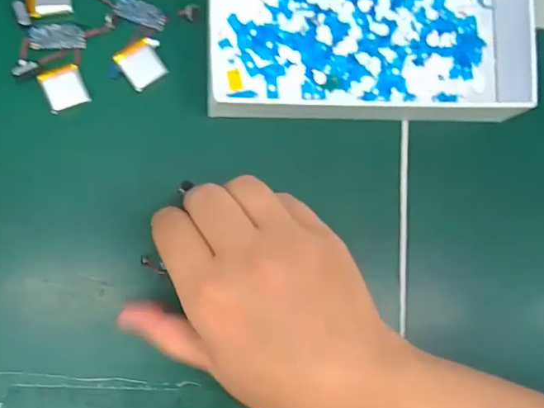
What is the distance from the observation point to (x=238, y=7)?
0.277m

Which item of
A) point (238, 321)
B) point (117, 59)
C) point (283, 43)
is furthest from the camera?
point (283, 43)

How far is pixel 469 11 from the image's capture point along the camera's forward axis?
31.2cm

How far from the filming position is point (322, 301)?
7.36 inches

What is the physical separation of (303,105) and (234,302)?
0.454ft

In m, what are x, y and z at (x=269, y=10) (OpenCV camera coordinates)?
(-0.004, -0.109, 0.281)

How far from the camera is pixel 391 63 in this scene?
29.3 cm

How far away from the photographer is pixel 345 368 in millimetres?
188

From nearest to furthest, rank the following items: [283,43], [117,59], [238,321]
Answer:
[238,321]
[117,59]
[283,43]

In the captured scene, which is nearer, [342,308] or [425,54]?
[342,308]

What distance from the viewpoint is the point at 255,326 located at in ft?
0.592

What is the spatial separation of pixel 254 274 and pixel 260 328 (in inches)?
0.83

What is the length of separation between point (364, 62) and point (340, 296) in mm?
153

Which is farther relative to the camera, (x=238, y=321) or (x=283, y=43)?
(x=283, y=43)

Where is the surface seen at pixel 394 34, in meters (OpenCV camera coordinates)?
(0.067, -0.096, 0.295)

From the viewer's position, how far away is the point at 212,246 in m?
0.193

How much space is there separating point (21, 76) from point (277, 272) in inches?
6.92

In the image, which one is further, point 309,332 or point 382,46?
point 382,46

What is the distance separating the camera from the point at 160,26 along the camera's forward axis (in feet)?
0.874

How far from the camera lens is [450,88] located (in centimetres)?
30.1

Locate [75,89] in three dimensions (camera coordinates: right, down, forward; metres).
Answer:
(-0.106, -0.062, 0.243)
